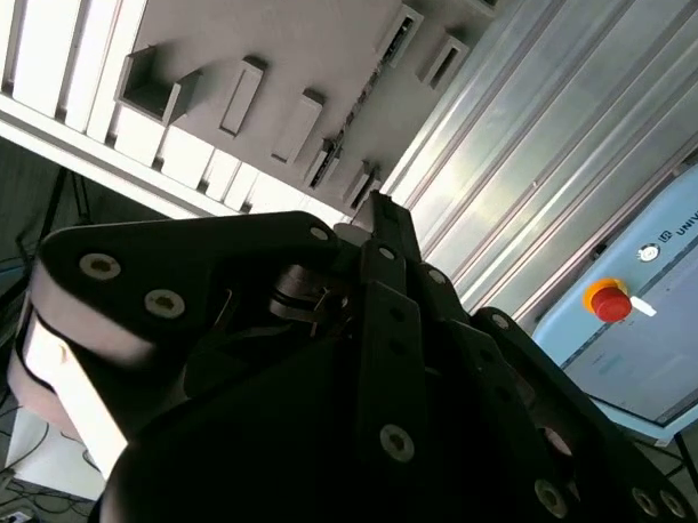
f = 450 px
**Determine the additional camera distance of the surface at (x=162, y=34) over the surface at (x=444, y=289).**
182 mm

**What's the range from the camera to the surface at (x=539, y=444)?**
81 mm

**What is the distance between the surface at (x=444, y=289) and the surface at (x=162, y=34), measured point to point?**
292 mm

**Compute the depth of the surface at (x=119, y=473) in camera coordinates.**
55 mm

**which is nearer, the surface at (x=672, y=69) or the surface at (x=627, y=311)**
The surface at (x=672, y=69)

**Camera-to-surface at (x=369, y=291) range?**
101 mm

